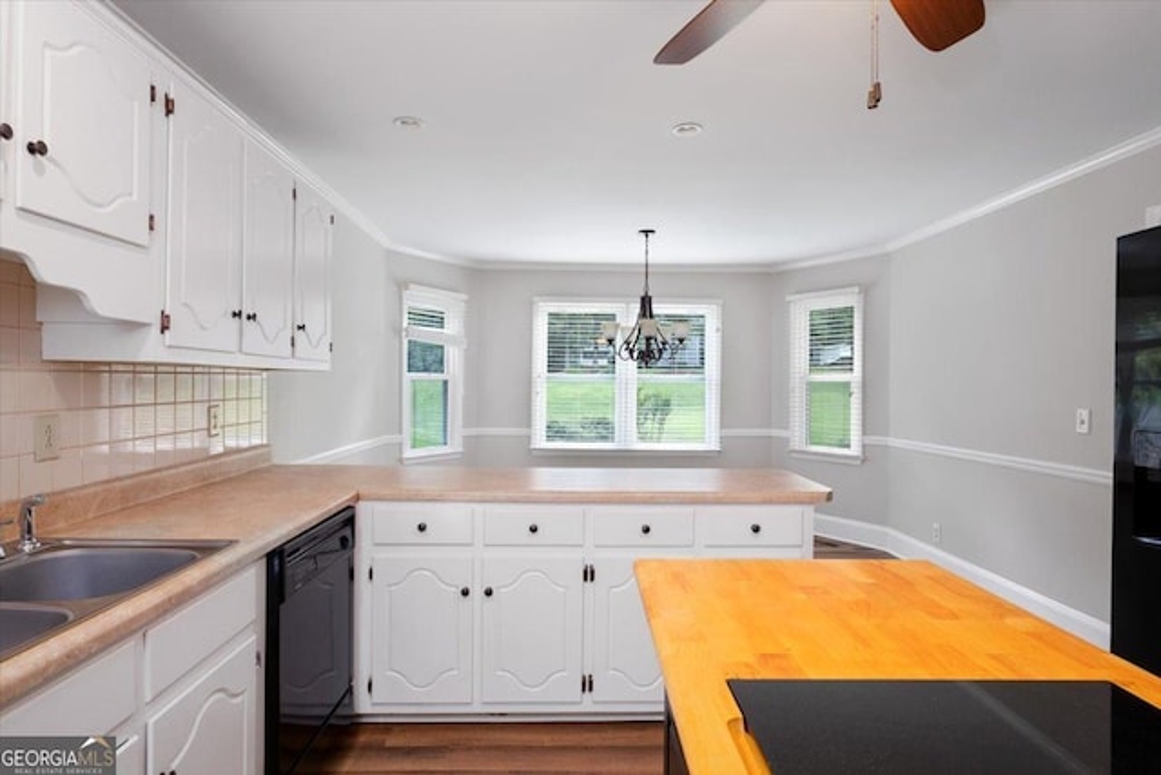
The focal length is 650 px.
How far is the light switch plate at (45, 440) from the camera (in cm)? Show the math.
Opposite edges: (47, 413), (47, 461)
True size ≈ 13.1 cm
Size in the image = 461 - 413 = 48 px
Depth = focal length * true size / size in the image = 650 * 13.1 / 48 = 177.4 cm
